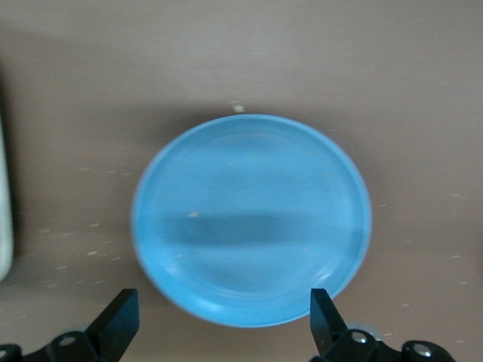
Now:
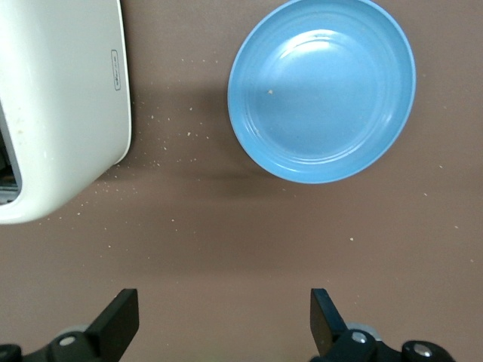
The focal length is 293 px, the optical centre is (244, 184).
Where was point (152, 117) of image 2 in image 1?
[44, 230]
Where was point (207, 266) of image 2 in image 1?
out of view
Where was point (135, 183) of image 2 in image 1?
[22, 305]
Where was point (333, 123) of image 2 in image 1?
[273, 254]
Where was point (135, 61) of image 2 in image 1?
[21, 166]
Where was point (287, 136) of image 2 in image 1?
[215, 266]
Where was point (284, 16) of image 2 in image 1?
[205, 133]
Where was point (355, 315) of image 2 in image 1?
out of view
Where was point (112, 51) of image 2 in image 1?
out of view
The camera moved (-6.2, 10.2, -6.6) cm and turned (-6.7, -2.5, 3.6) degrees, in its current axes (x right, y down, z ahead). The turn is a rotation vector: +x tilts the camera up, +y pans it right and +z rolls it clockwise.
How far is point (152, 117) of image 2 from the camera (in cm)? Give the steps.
Same point in image 1: (44, 230)
Lens distortion: small
Corrected for the turn = (44, 230) rotated by (6.7, 2.5, -3.6) degrees = (67, 206)
Disparity in y = 206 - 117 = 89 px
Pixels from centre = 206 - 184 = 22 px
Depth = (focal length * move down - pixels from centre * move ahead) / disparity = (293 * 10.2 - 22 * (-6.6)) / 89 = (2988.6 - (-145.2)) / 89 = 3133.8 / 89 = 35.2 cm
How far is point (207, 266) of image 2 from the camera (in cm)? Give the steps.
Same point in image 1: out of view, so can't triangulate
Estimated depth: about 44.3 cm
